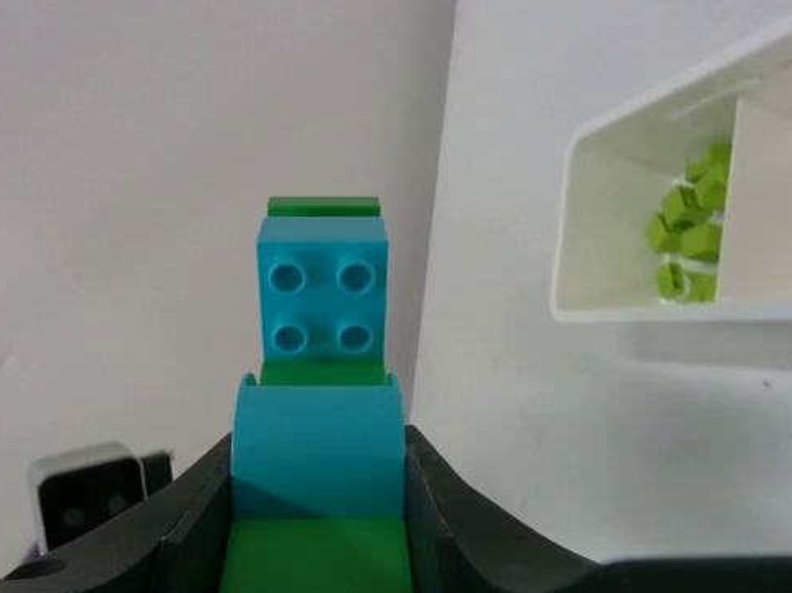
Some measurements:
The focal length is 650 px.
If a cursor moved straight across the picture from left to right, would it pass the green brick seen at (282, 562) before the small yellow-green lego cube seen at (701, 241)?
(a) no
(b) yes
(b) yes

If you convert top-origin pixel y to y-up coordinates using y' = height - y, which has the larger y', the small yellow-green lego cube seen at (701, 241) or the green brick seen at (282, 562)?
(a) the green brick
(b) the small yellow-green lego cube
(b) the small yellow-green lego cube

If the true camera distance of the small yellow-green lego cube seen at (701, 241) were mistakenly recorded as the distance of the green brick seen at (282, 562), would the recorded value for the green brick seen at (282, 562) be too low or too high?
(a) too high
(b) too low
(a) too high

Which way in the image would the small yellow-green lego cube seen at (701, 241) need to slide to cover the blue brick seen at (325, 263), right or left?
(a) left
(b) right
(a) left

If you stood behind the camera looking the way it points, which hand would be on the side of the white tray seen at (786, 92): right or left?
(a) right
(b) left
(a) right

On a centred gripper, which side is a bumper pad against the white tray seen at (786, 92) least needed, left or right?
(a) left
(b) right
(a) left

